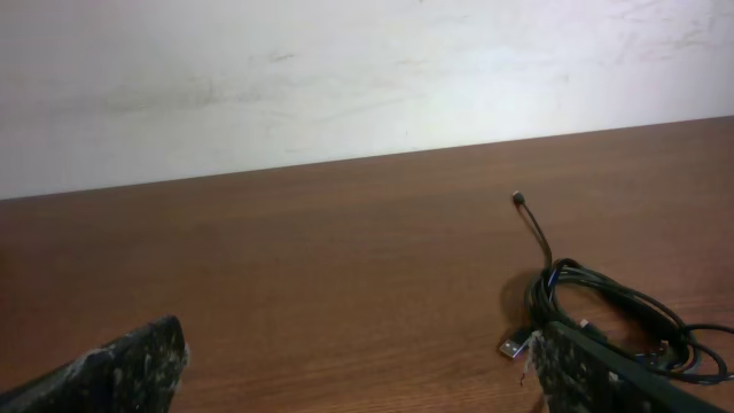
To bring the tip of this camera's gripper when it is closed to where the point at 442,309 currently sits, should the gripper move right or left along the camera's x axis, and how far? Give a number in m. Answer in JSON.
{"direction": "right", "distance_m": 0.066}

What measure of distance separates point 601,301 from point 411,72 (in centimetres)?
40.9

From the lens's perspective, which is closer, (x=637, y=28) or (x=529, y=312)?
(x=529, y=312)

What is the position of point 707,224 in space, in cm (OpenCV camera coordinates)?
(37.0, 1.9, 40.2)

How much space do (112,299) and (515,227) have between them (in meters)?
0.429

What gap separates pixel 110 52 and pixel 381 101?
394 millimetres

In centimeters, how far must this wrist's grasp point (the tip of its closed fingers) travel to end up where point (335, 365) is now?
20.9

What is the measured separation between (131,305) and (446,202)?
367 millimetres

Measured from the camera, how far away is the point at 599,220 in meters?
0.421

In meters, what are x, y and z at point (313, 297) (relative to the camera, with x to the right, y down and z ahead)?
(-0.051, 0.084, 0.348)

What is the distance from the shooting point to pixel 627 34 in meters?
0.582

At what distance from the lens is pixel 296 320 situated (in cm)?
32.6

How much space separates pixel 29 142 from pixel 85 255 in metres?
0.272

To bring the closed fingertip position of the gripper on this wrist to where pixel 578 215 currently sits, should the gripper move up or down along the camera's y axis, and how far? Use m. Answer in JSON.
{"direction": "up", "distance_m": 0.024}

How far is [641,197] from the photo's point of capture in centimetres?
45.8

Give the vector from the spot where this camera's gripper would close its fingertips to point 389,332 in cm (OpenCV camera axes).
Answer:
(1.8, 6.9, 21.2)

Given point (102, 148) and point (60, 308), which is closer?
point (60, 308)

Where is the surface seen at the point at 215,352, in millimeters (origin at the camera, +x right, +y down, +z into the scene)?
(-125, 118, 301)

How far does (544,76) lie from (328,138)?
0.364 m

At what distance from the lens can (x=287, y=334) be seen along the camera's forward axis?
314mm

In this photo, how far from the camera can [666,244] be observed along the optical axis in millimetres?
377

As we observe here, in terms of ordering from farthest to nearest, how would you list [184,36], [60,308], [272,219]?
[184,36]
[272,219]
[60,308]

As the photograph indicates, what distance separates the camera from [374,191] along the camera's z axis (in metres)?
0.524

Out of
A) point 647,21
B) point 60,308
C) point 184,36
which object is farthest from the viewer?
point 647,21

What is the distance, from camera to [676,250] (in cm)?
36.7

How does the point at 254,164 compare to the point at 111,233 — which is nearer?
the point at 111,233

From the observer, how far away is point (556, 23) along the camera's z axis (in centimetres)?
56.3
